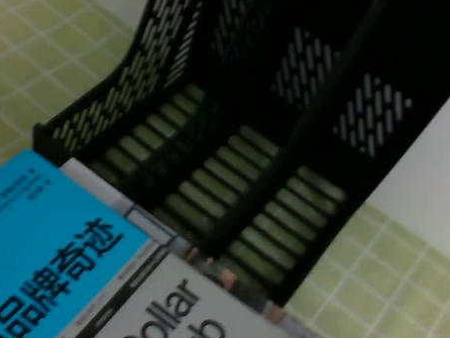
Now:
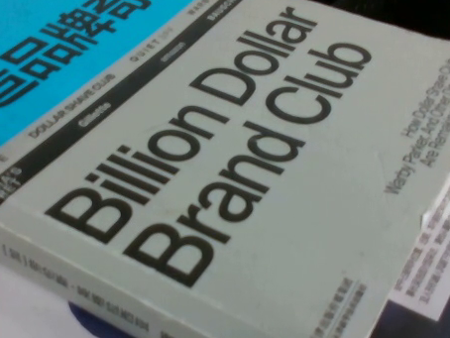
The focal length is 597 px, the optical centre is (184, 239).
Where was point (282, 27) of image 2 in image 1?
[176, 299]
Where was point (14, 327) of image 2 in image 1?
out of view
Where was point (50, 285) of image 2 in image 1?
out of view
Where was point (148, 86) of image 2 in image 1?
out of view
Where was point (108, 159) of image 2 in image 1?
out of view
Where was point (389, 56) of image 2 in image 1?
[234, 337]
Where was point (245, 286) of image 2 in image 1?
out of view
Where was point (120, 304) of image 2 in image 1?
out of view
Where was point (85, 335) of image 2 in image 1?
out of view
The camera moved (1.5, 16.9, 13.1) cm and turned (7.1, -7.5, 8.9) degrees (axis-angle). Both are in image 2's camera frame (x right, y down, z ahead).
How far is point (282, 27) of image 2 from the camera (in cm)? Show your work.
Same point in image 1: (176, 299)
Lens distortion: small
Without the rotation = (176, 299) rotated by (-7.1, 7.5, -8.9) degrees = (270, 370)
Shift in y = 370 - 27 = 343 px
Pixels from centre = 370 - 239 = 131 px
Depth = (focal length * move down - pixels from centre * move ahead) / shift = (597 * 16.9 - 131 * 13.1) / 343 = (10089.3 - 1716.1) / 343 = 8373.2 / 343 = 24.4 cm
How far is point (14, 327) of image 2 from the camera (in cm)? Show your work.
Same point in image 1: out of view, so can't triangulate
Depth by eye ~ 17.2 cm
